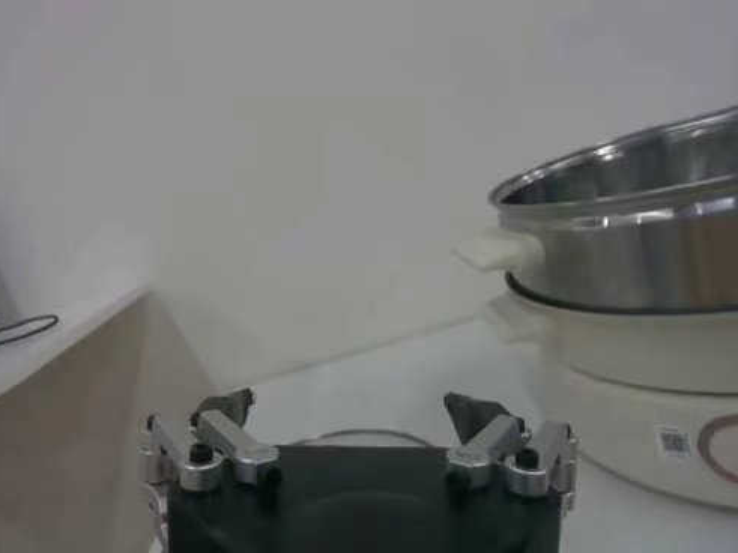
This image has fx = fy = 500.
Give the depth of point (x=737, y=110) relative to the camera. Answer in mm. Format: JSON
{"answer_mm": 475}

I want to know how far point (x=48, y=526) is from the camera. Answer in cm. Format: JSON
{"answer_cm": 84.5}

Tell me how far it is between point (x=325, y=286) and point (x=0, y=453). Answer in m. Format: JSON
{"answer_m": 0.656}

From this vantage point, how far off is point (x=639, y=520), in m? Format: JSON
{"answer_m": 0.361}

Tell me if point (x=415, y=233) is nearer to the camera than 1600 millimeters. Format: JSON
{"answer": true}

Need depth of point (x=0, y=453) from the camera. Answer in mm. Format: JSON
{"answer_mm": 817}

